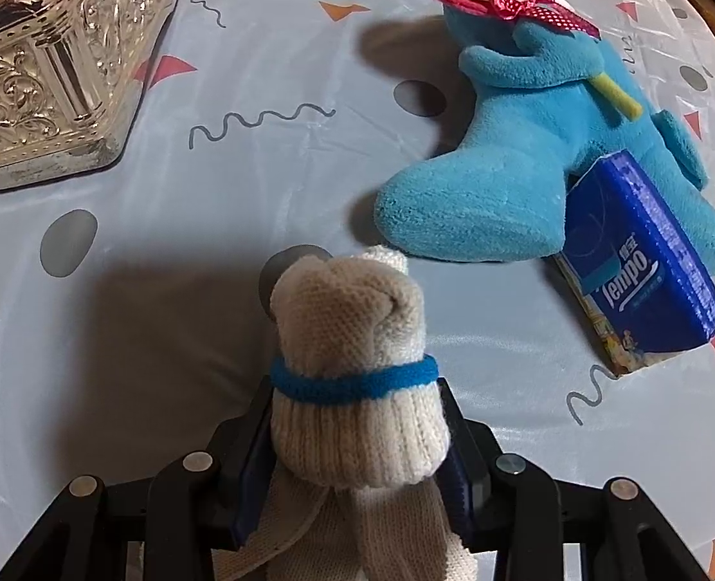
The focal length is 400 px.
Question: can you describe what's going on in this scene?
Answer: a black gripper is holding a bundled cream knitted item with a blue band over a table with a light grey patterned cover. a blue plush toy sits at the upper right with a blue tempo pack leaning against it. the corner of an ornate silvery metallic object shows at the upper left.

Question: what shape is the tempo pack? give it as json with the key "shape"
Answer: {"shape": "rectangular box"}

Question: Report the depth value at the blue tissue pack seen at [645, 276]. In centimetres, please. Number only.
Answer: 10.6

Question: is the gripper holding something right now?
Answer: yes, it has a cream knitted item between its fingers.

